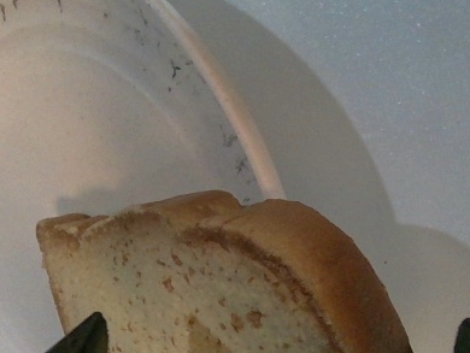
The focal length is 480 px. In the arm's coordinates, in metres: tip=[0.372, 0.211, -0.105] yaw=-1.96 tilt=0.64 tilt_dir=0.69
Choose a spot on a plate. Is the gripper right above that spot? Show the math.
Plate: pixel (34, 87)
Going straight down, the gripper lands at: (279, 333)
Offset right in the image ≈ -0.123 m
Offset up in the image ≈ 0.052 m
Image right, in the arm's axes = (cos(yaw), sin(yaw)) = (cos(-1.96), sin(-1.96)) = (-0.379, -0.925)
Image up, in the arm's axes = (-sin(yaw), cos(yaw)) = (0.925, -0.379)
Move = offset right * image right + offset up * image up = -0.123 * (-0.379, -0.925) + 0.052 * (0.925, -0.379) = (0.095, 0.094) m
Goal = tip + move = (0.372, 0.211) + (0.095, 0.094) = (0.467, 0.305) m
Length of the move = sqrt(0.095^2 + 0.094^2) = 0.134 m
Lined up (within 0.02 m)? 0.134 >= 0.02, so no
